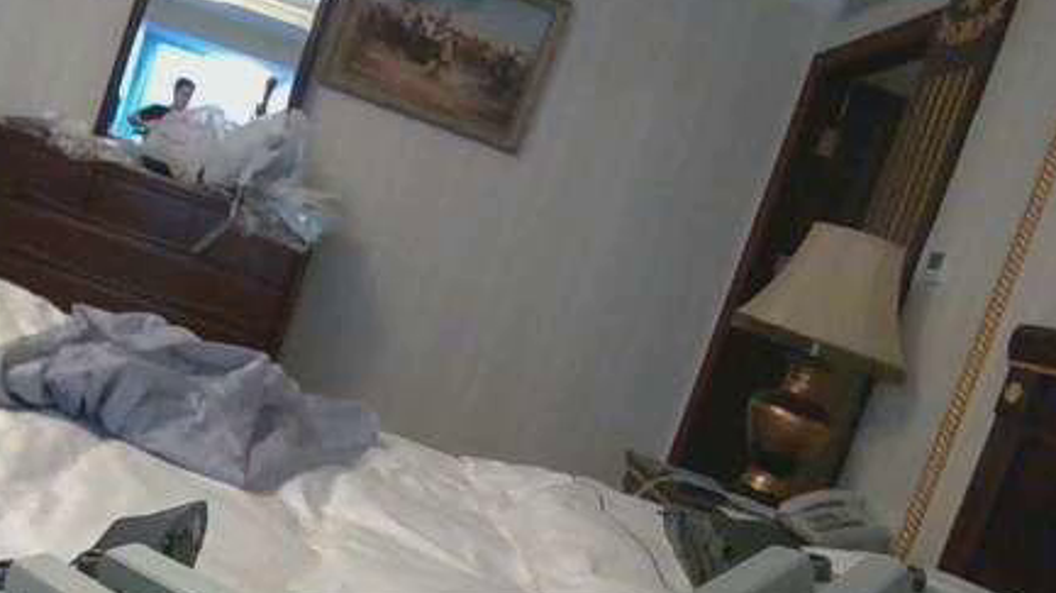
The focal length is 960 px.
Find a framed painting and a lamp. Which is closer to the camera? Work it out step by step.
Framed painting: pixel (445, 40), depth ≈ 365.0 cm
Lamp: pixel (830, 306), depth ≈ 232.5 cm
Comparison: 232.5 < 365.0
Closer: lamp
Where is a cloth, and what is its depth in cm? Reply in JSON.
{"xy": [218, 411], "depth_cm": 124.5}
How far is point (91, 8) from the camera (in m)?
3.610
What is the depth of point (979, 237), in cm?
232.6
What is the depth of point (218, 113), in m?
3.418
